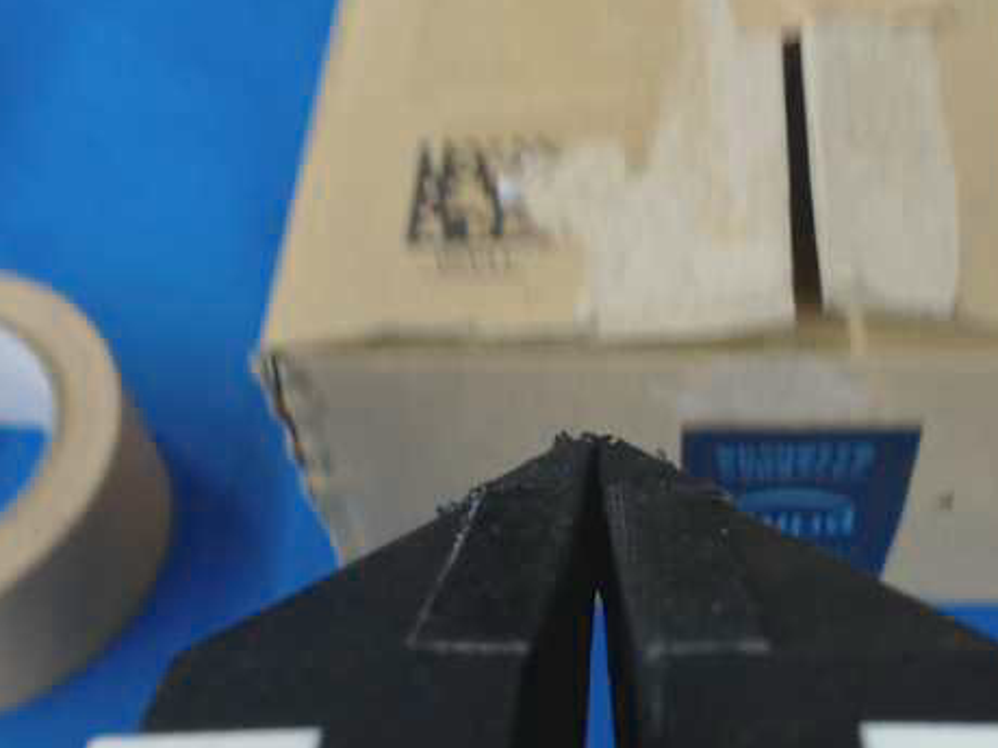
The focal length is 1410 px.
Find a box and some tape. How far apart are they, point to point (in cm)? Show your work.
Box: at (860, 200), depth ~ 28.4 cm
Tape: at (22, 601), depth ~ 30.6 cm
Gap in the image plane ~ 19.6 cm
Depth gap = 30.6 - 28.4 = 2.2 cm
Distance = sqrt(gap in the image plane**2 + depth gap**2) = sqrt(19.6**2 + 2.2**2) = 19.7 cm
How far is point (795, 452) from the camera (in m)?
0.29
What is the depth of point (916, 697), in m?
0.09
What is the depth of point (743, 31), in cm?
31.7
